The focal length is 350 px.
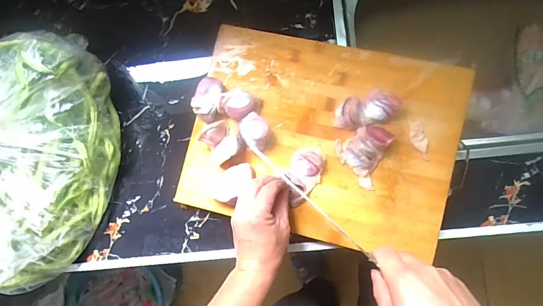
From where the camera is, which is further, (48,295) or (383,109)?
(48,295)

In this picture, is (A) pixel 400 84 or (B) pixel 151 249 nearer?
(A) pixel 400 84

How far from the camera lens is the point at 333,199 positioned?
493mm

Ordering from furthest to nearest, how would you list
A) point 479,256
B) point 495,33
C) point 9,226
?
1. point 479,256
2. point 495,33
3. point 9,226

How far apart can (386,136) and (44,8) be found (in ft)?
1.798

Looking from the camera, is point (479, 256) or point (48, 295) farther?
point (479, 256)

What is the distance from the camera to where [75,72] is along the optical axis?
461 millimetres

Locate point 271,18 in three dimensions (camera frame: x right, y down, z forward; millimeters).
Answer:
(0, -204, 536)

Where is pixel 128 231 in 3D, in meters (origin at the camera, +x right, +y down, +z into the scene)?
(-0.221, 0.120, 0.543)

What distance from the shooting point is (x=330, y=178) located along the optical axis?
0.495m

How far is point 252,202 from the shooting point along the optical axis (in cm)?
43.8

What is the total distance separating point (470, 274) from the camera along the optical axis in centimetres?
119.2

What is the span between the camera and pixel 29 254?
0.467 meters

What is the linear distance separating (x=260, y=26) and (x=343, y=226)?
0.317m

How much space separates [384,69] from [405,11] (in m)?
0.242

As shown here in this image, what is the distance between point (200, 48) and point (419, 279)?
0.435 metres

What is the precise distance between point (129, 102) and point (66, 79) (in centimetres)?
11.8

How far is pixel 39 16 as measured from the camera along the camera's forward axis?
547mm

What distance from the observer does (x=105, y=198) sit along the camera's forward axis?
52.3 centimetres

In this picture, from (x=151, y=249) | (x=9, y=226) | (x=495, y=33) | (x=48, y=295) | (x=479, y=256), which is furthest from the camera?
(x=479, y=256)

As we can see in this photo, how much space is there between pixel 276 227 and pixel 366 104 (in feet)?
0.677

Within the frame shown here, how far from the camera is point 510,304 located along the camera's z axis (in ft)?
3.798

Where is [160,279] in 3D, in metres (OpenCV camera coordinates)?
(-0.319, 0.365, 1.014)
